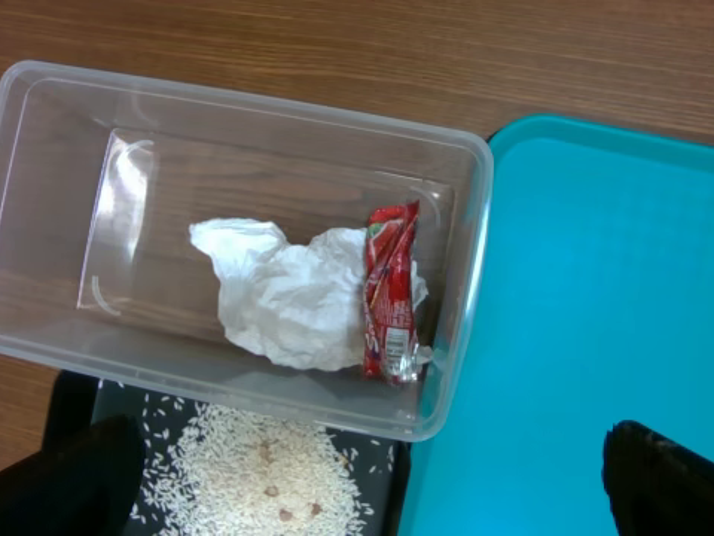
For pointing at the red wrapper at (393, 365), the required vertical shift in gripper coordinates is down.
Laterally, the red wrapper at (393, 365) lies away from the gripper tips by 1.2cm to the right.
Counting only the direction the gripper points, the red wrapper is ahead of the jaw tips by 20.2cm.
